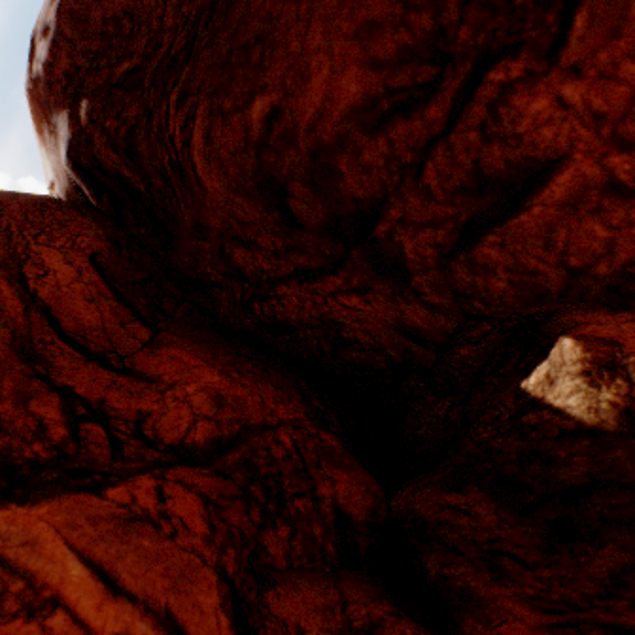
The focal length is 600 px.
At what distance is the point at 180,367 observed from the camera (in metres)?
9.39

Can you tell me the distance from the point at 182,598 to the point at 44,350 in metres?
4.25

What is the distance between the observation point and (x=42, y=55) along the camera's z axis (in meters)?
12.2

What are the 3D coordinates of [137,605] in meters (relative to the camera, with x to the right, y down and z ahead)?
(-1.73, 2.72, 5.57)

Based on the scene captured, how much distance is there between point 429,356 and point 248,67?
560cm

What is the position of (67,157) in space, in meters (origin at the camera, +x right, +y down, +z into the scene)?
(-5.20, -3.29, 12.01)

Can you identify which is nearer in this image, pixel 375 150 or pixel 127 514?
pixel 127 514

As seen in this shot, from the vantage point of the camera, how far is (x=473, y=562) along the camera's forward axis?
6.64 metres

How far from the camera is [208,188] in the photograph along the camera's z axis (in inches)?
407

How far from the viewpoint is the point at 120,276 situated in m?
11.2

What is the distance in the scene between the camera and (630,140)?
23.6ft

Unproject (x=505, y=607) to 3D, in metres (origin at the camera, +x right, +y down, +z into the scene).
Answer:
(1.74, 2.75, 5.92)

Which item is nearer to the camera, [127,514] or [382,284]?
[127,514]

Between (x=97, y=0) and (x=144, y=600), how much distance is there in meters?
10.6

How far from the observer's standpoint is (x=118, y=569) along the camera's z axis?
18.7ft

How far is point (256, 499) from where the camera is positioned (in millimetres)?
8071

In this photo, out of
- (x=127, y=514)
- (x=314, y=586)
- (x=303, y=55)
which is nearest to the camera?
(x=127, y=514)

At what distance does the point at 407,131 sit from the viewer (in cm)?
825

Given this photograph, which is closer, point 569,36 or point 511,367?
point 569,36

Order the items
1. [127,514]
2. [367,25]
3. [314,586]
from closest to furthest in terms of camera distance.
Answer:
[127,514] < [314,586] < [367,25]

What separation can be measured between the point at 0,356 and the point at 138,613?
412 cm

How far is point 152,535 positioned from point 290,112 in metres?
6.16

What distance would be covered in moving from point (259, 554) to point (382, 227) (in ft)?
15.8
